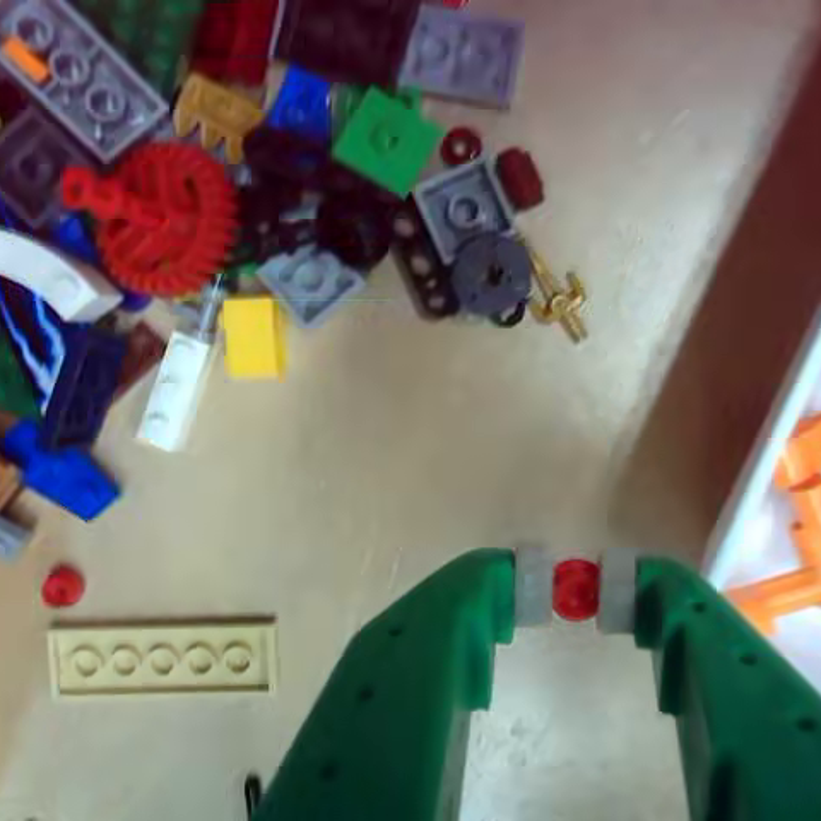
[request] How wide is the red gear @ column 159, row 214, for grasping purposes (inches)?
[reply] Around 1.3 in across.
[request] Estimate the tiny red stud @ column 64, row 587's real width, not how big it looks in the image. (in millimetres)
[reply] Close to 11 mm.
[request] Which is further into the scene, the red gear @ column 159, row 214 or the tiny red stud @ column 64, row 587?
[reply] It's the tiny red stud.
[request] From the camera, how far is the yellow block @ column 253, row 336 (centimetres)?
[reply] About 13.6 cm from the camera.
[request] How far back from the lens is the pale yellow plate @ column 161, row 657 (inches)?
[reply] The pale yellow plate @ column 161, row 657 sits about 6.0 in away.
